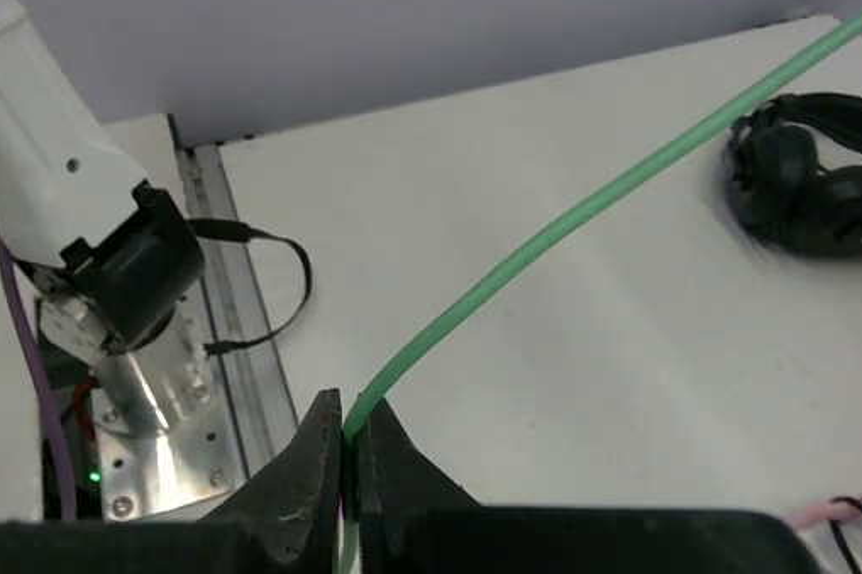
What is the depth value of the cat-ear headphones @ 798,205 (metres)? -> Approximately 0.49 m
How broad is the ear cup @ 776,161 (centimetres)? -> Approximately 6 cm
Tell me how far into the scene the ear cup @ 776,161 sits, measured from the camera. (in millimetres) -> Approximately 502 mm
